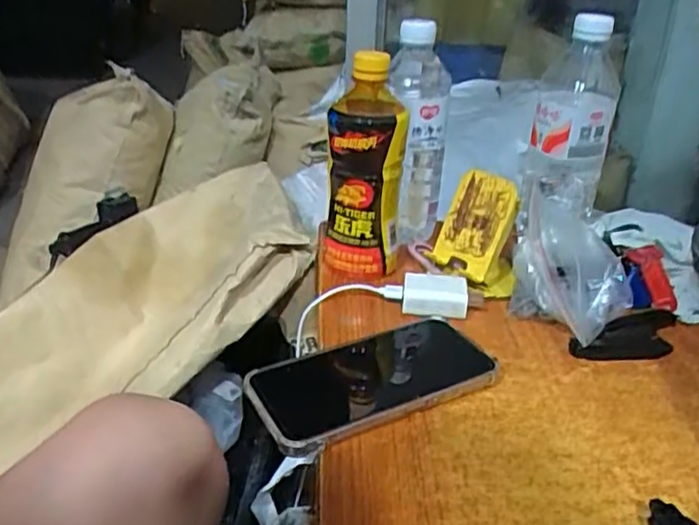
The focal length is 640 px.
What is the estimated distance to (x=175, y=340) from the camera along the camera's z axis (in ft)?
2.254

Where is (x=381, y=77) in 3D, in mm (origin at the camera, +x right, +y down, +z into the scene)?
(26, -148, 511)

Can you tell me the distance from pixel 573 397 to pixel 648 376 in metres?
0.071

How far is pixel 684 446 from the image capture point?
0.404m

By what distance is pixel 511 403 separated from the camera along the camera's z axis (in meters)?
0.440

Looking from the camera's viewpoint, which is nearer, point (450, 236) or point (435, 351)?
point (450, 236)

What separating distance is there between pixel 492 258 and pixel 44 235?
1.118 m

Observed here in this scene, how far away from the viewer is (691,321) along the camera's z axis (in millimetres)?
533

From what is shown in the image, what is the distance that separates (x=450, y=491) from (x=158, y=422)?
17.0 cm

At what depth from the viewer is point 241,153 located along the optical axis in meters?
1.411

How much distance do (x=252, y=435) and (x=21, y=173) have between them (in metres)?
1.782

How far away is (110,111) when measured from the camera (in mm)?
1342

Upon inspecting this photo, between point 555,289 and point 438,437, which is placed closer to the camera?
point 438,437

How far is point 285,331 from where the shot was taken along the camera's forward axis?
0.829 metres

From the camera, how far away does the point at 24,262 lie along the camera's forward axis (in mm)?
1324

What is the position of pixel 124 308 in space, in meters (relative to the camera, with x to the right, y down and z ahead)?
(-0.276, 0.056, 0.781)

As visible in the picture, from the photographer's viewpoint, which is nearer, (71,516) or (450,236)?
(71,516)

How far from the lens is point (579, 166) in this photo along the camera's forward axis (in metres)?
0.588

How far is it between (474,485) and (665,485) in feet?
0.371

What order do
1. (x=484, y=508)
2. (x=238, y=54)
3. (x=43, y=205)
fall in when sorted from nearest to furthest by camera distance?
(x=484, y=508) < (x=43, y=205) < (x=238, y=54)

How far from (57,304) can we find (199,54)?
5.366 ft

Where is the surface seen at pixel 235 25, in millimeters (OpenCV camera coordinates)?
(-355, -741, 1993)

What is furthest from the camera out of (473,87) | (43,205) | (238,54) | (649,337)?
(238,54)
